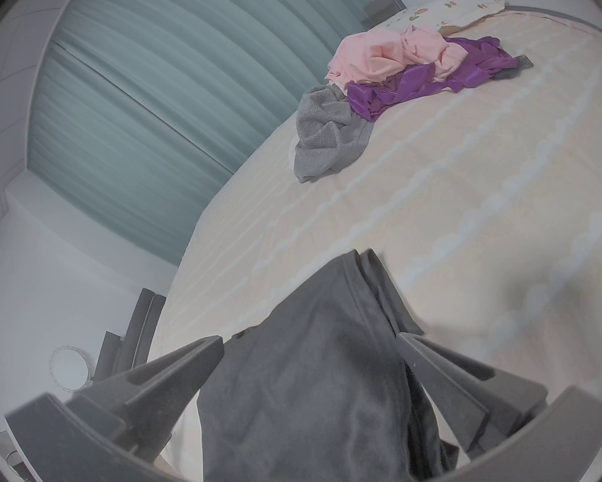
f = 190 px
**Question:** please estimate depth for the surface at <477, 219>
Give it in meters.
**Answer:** 0.117 meters.

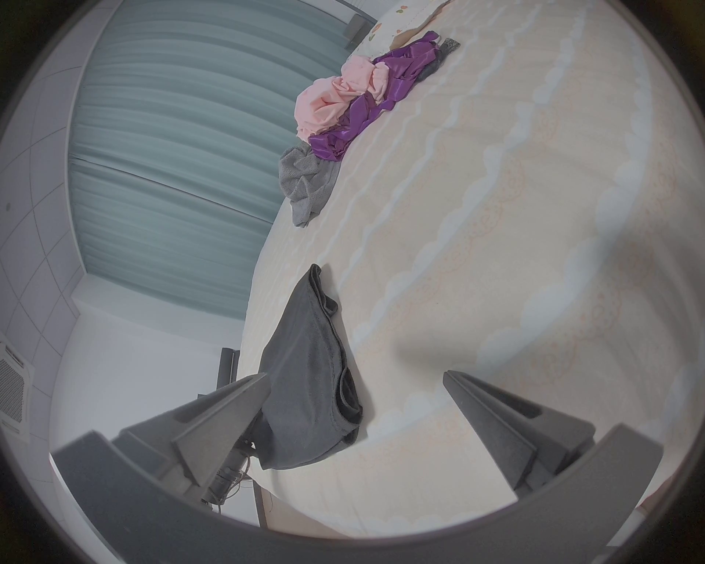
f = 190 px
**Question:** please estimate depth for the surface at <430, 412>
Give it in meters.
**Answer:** 0.092 meters.

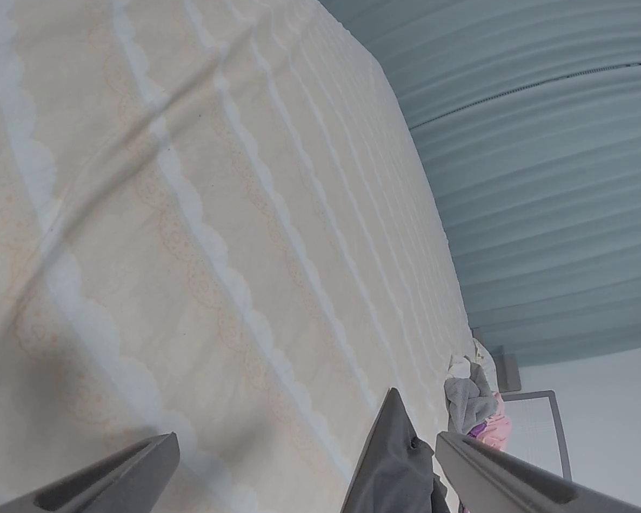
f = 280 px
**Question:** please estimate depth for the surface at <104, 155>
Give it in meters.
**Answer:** 0.108 meters.

